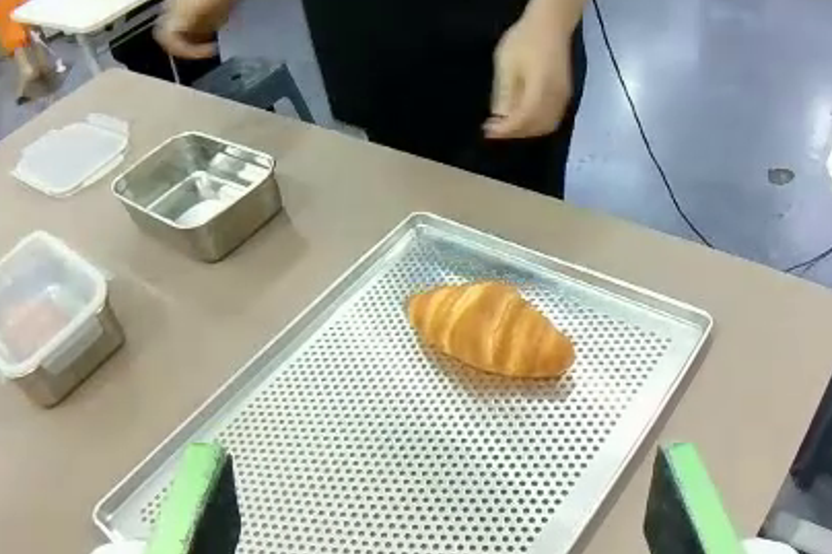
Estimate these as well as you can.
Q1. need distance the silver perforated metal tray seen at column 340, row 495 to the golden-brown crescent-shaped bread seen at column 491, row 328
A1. 16.2 cm

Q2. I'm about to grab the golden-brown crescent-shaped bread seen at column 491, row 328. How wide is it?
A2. 7.4 cm

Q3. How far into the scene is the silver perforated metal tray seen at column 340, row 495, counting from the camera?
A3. 50.1 cm

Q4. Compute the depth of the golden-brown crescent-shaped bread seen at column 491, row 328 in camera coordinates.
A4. 54.0 cm

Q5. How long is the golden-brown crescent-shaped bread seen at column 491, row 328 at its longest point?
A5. 12.9 cm

